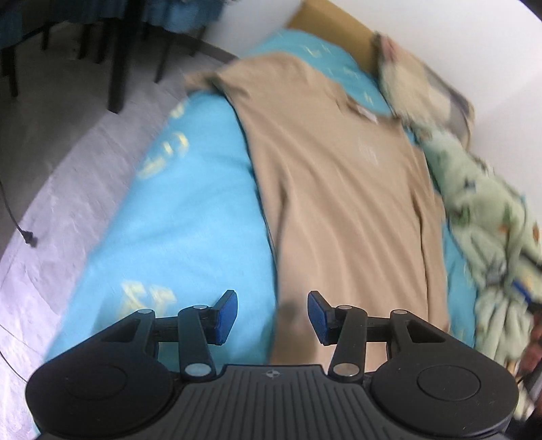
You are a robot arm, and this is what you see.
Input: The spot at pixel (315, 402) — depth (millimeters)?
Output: 48 millimeters.
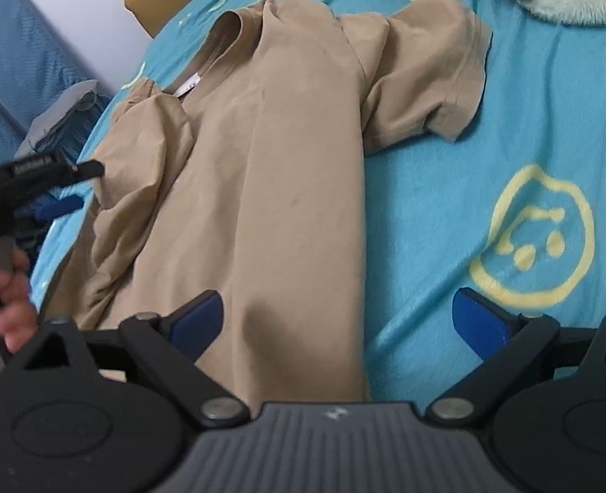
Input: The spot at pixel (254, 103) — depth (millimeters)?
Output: 293 millimeters.
